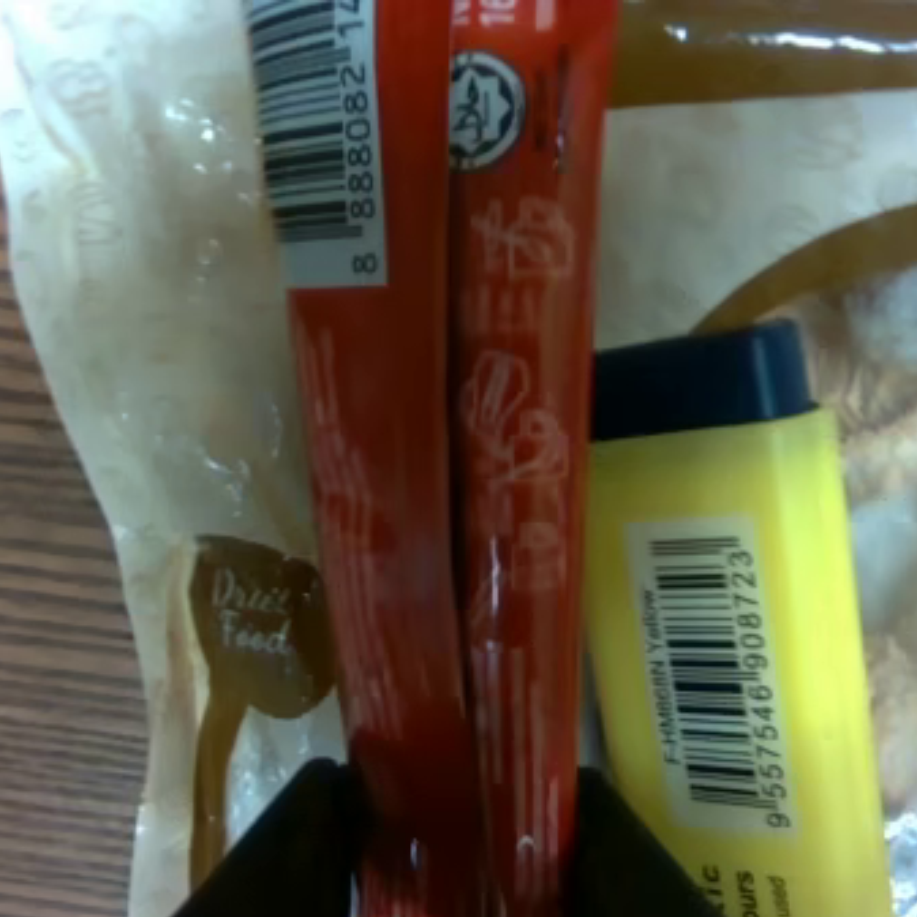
If some code reports x(the barcode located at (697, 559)) > x(the red packet located at (534, 44)) for this photo, which way across the image, left or right, does its x-axis run? Format: JSON
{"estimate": "right"}
The arm must reach the barcode, starting from the red packet located at (534, 44); which direction across the image is that, left or right? Format: JSON
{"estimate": "right"}
